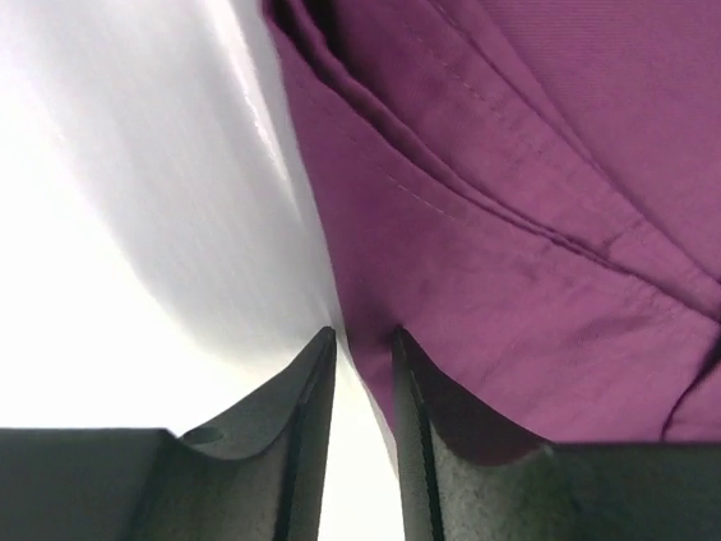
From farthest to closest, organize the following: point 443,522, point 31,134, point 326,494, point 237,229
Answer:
1. point 326,494
2. point 237,229
3. point 31,134
4. point 443,522

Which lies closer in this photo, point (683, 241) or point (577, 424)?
point (683, 241)

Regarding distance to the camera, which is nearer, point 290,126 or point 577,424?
point 290,126

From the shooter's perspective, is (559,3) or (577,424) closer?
(559,3)

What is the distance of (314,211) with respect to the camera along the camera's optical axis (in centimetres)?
12.5

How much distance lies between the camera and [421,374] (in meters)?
0.10

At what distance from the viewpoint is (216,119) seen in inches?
4.25

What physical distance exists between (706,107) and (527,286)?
0.07 m

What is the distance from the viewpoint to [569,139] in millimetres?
132

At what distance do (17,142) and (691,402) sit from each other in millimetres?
240

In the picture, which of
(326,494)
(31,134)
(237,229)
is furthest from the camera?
(326,494)

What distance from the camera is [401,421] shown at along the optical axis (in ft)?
0.38

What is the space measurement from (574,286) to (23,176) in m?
0.16

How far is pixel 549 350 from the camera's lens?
177mm

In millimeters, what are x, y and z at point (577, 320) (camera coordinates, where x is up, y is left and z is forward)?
(-18, -76, 172)

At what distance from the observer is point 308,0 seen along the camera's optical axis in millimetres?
98

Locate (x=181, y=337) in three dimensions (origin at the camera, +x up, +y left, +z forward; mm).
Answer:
(-18, 49, 137)

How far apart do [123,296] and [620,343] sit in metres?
0.17

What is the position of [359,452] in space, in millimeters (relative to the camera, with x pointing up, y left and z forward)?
(-67, 0, 183)

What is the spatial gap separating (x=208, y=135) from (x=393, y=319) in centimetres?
7.4

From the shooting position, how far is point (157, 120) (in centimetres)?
10.6

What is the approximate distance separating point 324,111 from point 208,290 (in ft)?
0.18

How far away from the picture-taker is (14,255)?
0.374 ft
